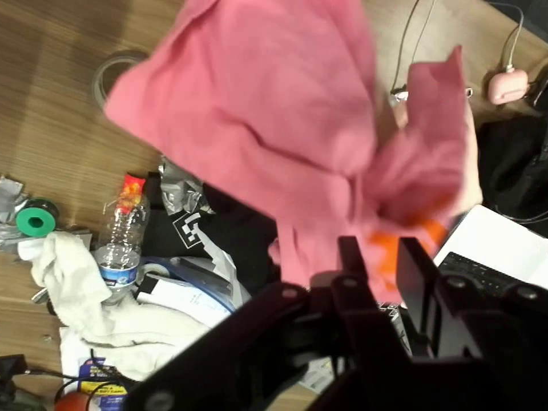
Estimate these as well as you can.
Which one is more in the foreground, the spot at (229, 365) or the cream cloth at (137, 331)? the spot at (229, 365)
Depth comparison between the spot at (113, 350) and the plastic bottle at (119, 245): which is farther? the spot at (113, 350)
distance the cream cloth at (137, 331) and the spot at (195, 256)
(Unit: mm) around 187 mm
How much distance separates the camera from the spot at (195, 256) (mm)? around 703 mm
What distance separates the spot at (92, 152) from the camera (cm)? around 63.6 cm
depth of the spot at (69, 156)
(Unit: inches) around 25.0 in
